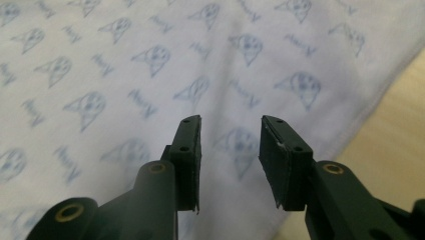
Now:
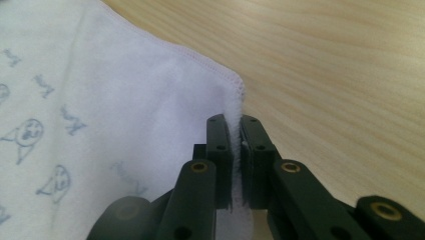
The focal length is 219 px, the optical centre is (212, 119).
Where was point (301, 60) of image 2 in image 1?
out of view
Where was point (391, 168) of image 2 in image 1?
out of view
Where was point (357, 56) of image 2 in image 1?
out of view
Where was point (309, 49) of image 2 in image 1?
out of view
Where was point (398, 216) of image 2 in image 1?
on the gripper
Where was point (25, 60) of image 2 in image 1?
out of view
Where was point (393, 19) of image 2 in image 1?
out of view
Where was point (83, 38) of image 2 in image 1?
out of view
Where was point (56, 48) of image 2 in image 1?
out of view
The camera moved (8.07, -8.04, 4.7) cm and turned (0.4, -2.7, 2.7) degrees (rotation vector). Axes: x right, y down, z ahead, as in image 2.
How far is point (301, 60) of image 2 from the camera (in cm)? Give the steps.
Same point in image 1: out of view, so can't triangulate
Depth by eye ≈ 14.7 cm
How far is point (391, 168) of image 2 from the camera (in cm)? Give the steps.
Same point in image 1: out of view, so can't triangulate
Depth by eye ≈ 11.0 cm
